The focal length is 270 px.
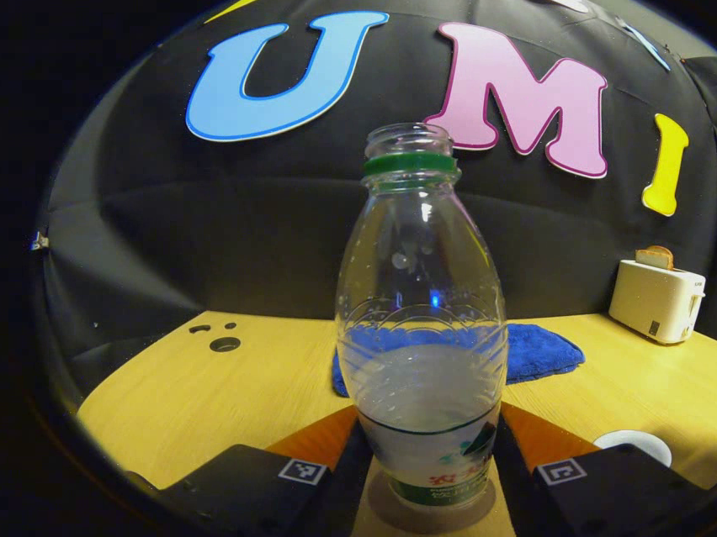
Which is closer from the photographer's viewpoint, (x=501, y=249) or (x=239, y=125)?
(x=239, y=125)

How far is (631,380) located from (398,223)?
0.416m

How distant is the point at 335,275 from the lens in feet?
1.393

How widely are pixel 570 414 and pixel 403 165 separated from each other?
317mm

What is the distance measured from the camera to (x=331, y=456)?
8.0 centimetres

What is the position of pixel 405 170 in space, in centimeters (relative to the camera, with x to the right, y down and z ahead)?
(1.2, -3.3, 7.5)

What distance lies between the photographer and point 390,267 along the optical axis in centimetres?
7.5

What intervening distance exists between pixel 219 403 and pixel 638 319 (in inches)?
28.40

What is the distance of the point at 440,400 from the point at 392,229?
0.196 ft

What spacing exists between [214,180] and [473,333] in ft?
1.414

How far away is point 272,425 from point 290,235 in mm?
287

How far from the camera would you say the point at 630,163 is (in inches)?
11.21

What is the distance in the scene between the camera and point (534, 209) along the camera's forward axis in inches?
13.82

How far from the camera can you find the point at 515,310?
425mm

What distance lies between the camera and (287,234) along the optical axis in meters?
0.396

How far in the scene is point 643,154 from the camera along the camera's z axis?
0.267 m

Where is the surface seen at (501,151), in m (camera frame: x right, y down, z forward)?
(0.192, -0.198, 0.321)

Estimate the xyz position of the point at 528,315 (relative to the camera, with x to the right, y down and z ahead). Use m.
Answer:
(0.310, 0.100, 0.428)

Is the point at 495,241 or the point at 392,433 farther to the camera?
the point at 495,241

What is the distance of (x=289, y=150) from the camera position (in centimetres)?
33.9

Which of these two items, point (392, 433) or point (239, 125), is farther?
point (239, 125)
